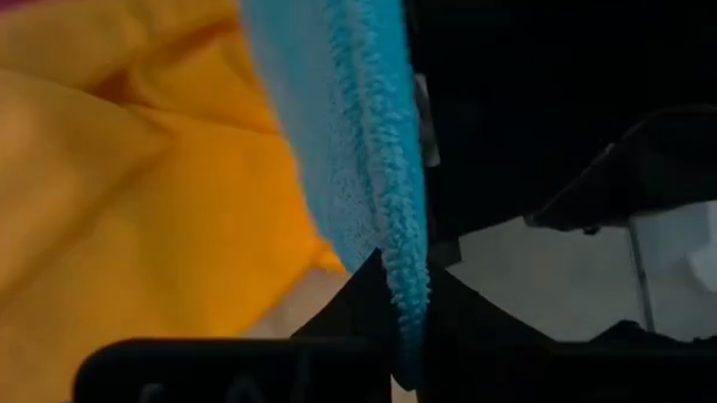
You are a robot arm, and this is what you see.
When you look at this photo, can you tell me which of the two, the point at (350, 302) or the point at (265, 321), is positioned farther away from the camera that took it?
point at (265, 321)
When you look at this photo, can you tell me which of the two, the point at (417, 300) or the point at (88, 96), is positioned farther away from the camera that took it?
point at (88, 96)
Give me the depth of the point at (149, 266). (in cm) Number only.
24.5
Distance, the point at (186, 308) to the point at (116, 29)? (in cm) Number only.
17.5
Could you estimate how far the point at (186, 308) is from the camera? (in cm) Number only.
25.1
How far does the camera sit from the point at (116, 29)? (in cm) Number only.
22.4
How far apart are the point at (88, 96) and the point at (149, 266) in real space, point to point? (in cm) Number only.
10.8
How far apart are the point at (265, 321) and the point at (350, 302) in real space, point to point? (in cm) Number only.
23.3
